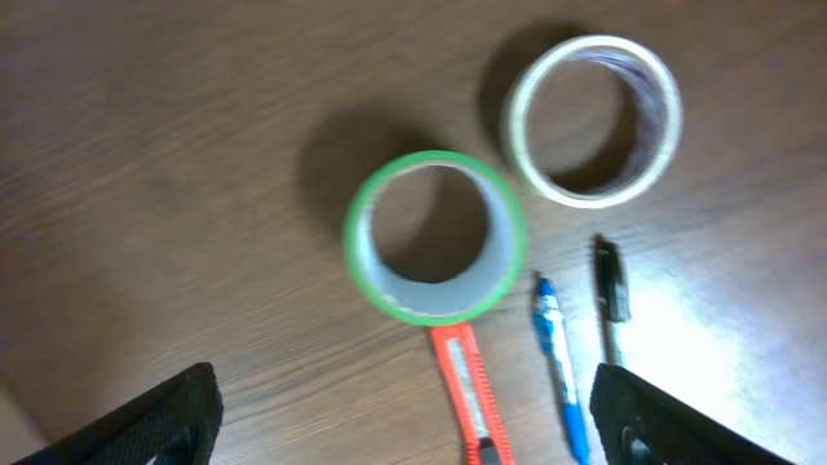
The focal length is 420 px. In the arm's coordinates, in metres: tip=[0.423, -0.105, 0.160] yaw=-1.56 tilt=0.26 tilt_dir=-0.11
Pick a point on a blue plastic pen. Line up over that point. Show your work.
Blue plastic pen: pixel (547, 311)
Where the gripper would land: (402, 240)
Error right in the picture ≈ 0.091 m
Error up in the picture ≈ -0.045 m
Picture right, in the arm's axes = (cos(yaw), sin(yaw)) = (cos(-1.56), sin(-1.56)) = (0.011, -1.000)
Picture up, in the arm's axes = (-sin(yaw), cos(yaw)) = (1.000, 0.011)
Move = error right * picture right + error up * picture up = 0.091 * (0.011, -1.000) + (-0.045) * (1.000, 0.011) = (-0.044, -0.091) m
Target = tip + move = (0.423, -0.105) + (-0.044, -0.091) = (0.379, -0.196) m
Distance to move = sqrt((-0.044)^2 + (-0.091)^2) = 0.101 m
Lined up to begin with (within 0.02 m)? 0.101 >= 0.02, so no
